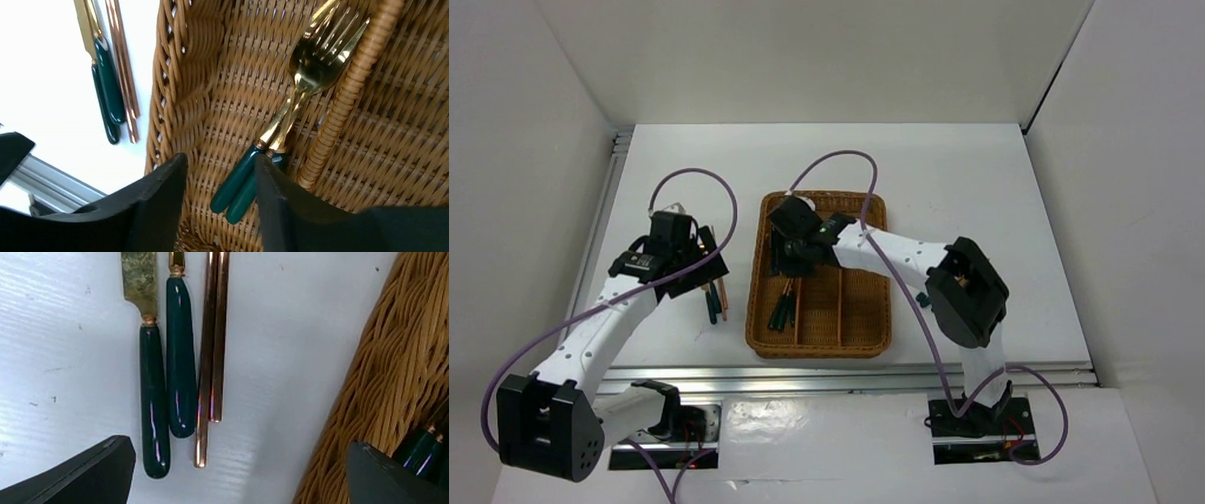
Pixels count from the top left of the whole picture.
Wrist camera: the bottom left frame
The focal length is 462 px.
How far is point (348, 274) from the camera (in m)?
0.247
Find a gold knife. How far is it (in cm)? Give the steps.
Position in the image: (149, 387)
Endpoints: (123, 295), (156, 293)
Apparent span = √((156 − 123)² + (295 − 293)²) = 33 px
Physical span ≈ 1.5 cm
Depth = focal length × physical span ÷ apparent span = 462 × 1.5 ÷ 33 = 21.0 cm
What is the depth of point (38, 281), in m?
0.208
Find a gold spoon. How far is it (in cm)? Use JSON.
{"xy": [178, 353], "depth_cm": 22.8}
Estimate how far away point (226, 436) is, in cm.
25.8
